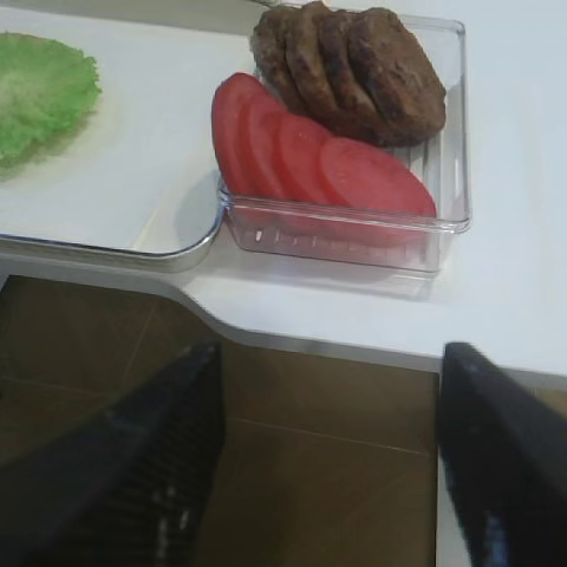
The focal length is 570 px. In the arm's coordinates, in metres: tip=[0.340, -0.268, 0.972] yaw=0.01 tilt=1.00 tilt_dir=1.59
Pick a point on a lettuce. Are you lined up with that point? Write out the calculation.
Lettuce: at (18, 96)
Spot straight below the gripper: (334, 537)
Error right in the picture ~ -0.201 m
Error up in the picture ~ 0.256 m
Picture right, in the arm's axes = (cos(yaw), sin(yaw)) = (cos(0.01), sin(0.01)) = (1.000, 0.010)
Picture up, in the arm's axes = (-sin(yaw), cos(yaw)) = (-0.010, 1.000)
Move = error right * picture right + error up * picture up = -0.201 * (1.000, 0.010) + 0.256 * (-0.010, 1.000) = (-0.204, 0.254) m
New position = tip + move = (0.340, -0.268) + (-0.204, 0.254) = (0.136, -0.014) m
Distance to move = sqrt((-0.204)**2 + 0.254**2) = 0.326 m
Lined up (within 0.02 m)? 0.326 >= 0.02, so no
